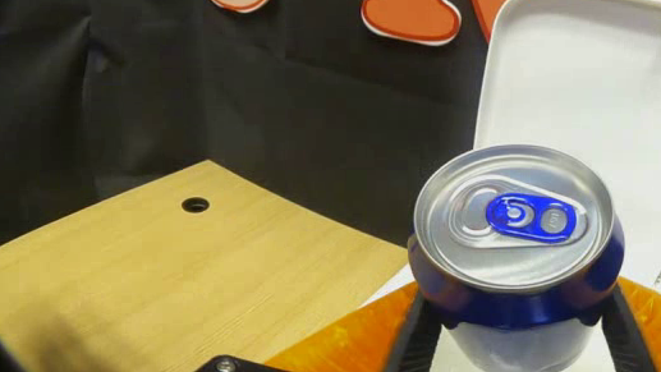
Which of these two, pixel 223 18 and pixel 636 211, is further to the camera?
pixel 223 18

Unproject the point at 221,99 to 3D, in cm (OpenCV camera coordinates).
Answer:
(-20.1, -15.6, 70.0)

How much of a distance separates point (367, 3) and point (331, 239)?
0.42 m

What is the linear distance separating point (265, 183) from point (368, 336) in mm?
665

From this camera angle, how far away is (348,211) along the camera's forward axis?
0.65 metres

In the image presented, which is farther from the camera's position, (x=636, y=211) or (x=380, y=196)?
(x=380, y=196)

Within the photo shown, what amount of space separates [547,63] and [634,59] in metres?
0.04

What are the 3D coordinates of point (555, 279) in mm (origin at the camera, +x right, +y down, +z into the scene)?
(51, 28, 87)

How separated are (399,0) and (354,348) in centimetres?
35.8

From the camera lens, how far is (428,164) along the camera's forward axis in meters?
0.47

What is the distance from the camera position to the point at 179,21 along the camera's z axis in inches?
25.31

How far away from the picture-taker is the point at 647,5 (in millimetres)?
119

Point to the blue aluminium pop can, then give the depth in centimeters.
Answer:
[517,252], 9.6 centimeters

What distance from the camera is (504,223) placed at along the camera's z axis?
10.0cm

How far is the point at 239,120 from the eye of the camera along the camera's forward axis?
0.70 meters

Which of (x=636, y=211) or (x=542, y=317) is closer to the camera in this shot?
(x=542, y=317)

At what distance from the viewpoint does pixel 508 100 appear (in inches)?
7.74

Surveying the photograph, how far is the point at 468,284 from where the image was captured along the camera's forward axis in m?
0.10
